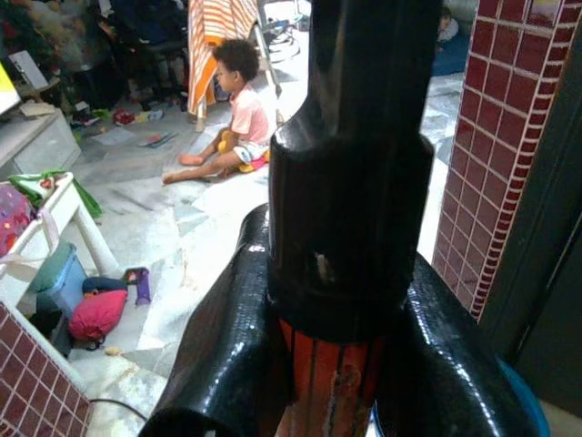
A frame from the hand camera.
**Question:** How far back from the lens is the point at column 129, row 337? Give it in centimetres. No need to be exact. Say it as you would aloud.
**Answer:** One hundred four centimetres

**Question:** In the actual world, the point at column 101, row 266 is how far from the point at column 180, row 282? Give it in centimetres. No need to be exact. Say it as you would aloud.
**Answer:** Twenty-five centimetres

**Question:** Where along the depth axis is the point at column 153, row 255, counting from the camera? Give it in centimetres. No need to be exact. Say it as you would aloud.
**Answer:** One hundred thirty-one centimetres

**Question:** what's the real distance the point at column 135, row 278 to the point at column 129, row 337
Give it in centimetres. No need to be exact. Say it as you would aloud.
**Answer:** Twenty-three centimetres

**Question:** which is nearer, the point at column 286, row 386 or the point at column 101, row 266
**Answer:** The point at column 286, row 386

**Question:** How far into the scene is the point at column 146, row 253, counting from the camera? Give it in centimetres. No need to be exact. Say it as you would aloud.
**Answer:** One hundred thirty-three centimetres

